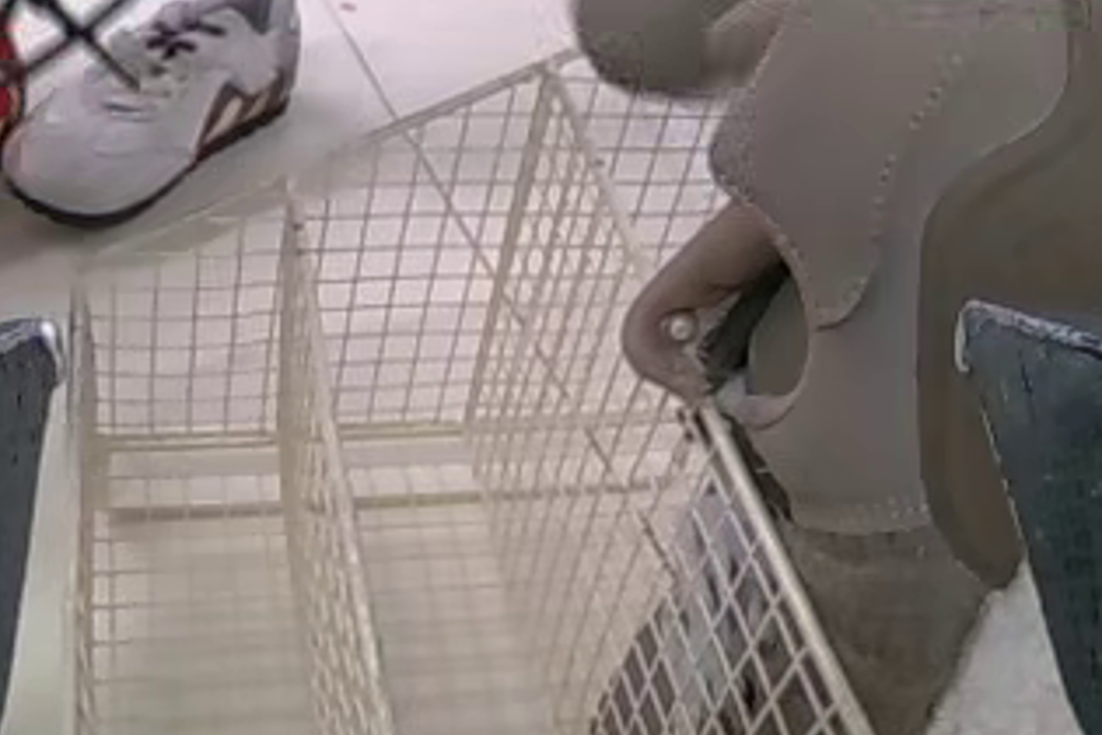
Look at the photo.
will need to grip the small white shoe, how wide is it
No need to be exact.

3 inches

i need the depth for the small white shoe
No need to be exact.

23 inches

